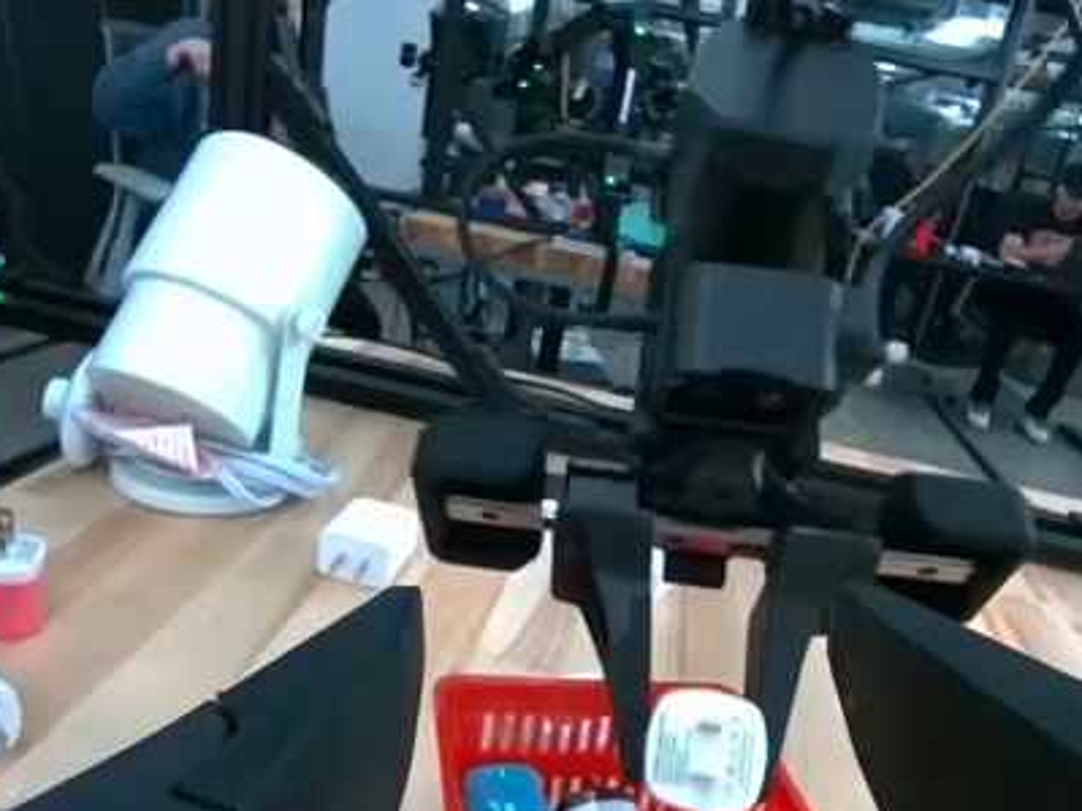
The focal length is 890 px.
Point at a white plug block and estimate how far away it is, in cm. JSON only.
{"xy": [367, 543], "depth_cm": 44.5}
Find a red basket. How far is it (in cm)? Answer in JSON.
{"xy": [511, 720], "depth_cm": 31.4}
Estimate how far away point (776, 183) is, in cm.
25.8
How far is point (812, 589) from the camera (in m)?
0.256
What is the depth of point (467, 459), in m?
0.264
